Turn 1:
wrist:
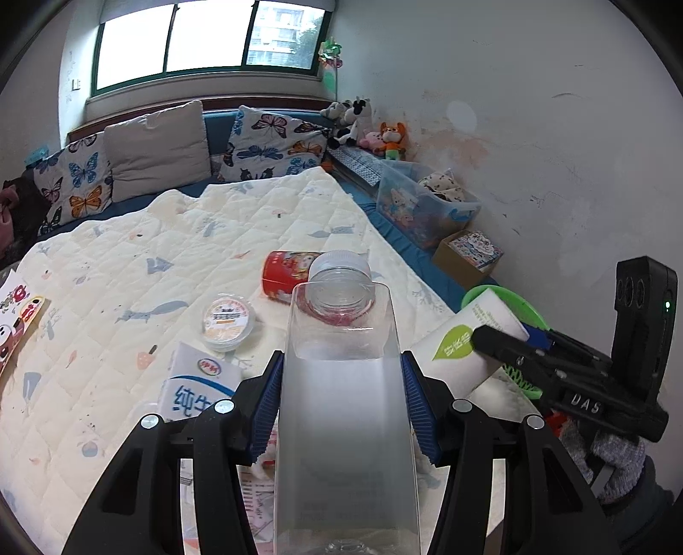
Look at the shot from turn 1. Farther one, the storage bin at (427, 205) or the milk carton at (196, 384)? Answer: the storage bin
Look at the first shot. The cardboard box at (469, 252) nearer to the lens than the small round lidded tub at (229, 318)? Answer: no
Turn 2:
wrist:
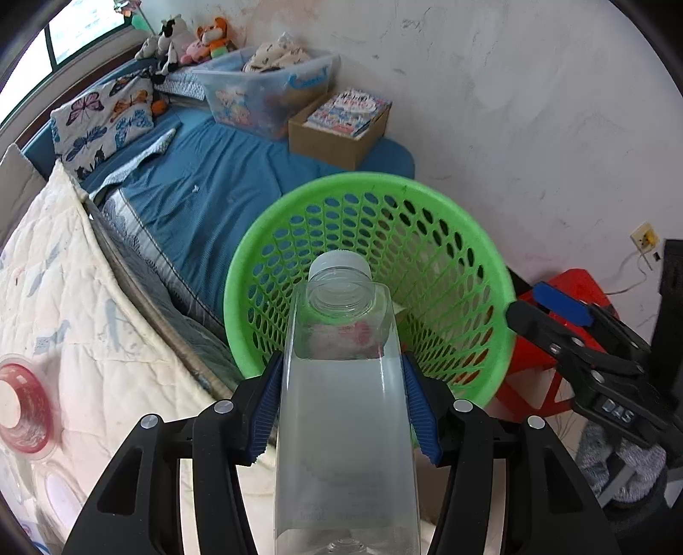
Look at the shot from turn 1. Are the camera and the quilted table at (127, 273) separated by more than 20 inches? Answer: no
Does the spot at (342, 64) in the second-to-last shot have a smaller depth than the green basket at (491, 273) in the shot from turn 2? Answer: no
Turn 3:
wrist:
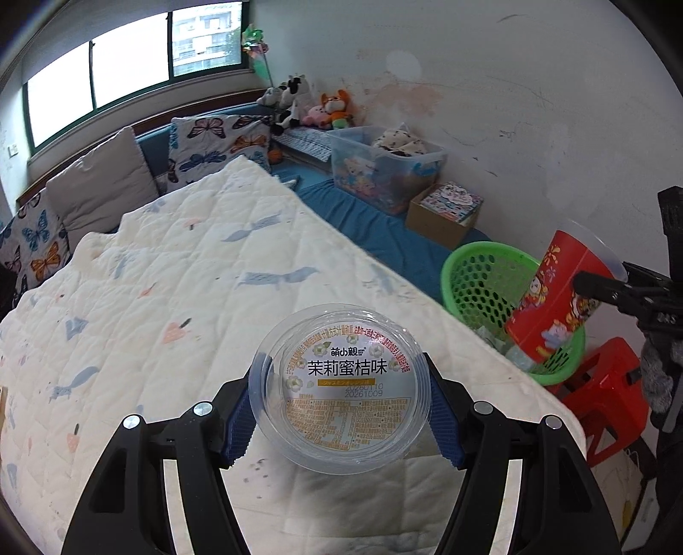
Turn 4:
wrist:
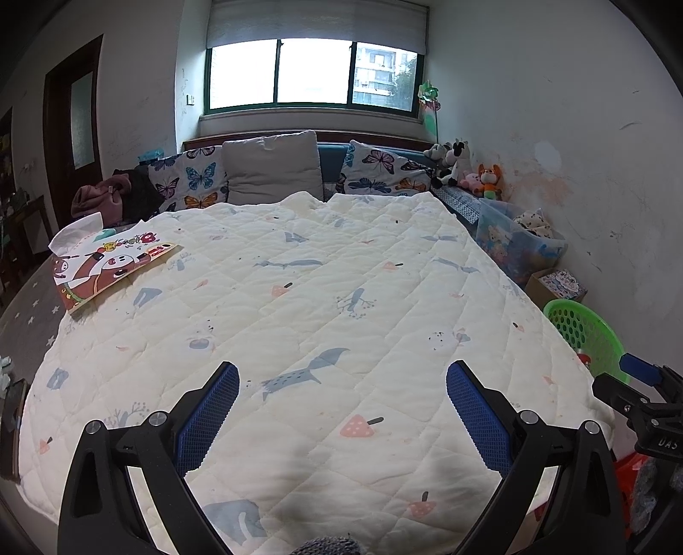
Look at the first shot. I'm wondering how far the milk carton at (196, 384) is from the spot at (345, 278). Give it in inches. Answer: around 5.4 inches
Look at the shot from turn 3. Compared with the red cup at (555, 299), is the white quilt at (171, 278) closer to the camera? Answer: no
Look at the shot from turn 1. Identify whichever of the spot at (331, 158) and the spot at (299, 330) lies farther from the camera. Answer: the spot at (331, 158)
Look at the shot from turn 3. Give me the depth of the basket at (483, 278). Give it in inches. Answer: around 17.8 inches
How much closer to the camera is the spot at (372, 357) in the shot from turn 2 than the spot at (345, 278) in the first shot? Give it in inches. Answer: 1.2 inches
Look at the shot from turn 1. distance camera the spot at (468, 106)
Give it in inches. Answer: around 35.5 inches
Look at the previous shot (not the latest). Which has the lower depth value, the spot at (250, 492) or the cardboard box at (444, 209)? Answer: the spot at (250, 492)
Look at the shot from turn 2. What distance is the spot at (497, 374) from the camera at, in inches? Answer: around 7.5 inches
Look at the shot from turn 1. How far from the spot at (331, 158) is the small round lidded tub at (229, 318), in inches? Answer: around 61.0 inches
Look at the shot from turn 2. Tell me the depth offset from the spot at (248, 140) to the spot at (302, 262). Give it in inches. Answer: around -14.5 inches
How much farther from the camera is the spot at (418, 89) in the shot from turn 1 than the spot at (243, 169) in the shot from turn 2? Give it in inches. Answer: 17.8 inches
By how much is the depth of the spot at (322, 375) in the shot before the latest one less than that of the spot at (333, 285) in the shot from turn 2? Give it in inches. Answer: 1.6 inches
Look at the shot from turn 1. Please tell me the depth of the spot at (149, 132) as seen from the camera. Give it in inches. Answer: around 35.9 inches
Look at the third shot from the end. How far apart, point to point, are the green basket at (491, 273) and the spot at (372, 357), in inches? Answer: around 7.8 inches
